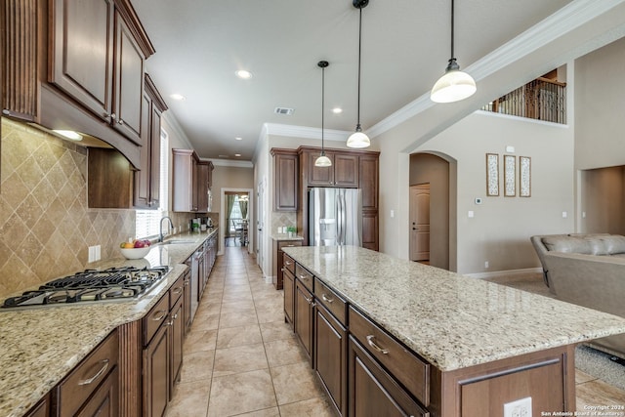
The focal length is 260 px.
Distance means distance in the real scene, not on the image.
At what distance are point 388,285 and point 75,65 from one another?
1.82m

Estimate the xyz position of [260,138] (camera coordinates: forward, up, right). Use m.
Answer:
(5.79, 1.54, -1.15)

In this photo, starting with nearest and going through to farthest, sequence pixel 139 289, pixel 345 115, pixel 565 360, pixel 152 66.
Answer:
pixel 565 360 < pixel 139 289 < pixel 152 66 < pixel 345 115

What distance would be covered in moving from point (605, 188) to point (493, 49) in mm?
6068

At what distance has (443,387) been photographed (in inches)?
31.5

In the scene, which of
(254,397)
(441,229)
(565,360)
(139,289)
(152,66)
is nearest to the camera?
(565,360)

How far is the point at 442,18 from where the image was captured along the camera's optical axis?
2.24 meters

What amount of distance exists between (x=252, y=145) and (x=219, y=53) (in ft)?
12.5

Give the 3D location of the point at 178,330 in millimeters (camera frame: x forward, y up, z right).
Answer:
(1970, -911, -1002)

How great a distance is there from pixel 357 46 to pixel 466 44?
3.50 feet

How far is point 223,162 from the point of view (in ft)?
27.4

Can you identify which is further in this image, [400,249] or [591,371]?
[400,249]

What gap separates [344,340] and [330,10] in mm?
2429

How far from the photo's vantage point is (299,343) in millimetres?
2561

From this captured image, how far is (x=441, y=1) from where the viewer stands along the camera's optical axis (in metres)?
2.06

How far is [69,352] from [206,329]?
239cm

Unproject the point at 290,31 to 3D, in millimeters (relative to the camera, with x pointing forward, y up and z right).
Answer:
(2408, 1613, -201)

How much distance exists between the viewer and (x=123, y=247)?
2314 millimetres

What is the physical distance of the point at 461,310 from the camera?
114 centimetres

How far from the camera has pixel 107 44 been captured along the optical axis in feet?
4.63

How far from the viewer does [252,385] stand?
80.4 inches

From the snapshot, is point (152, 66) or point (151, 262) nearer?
point (151, 262)

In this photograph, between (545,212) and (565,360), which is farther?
(545,212)
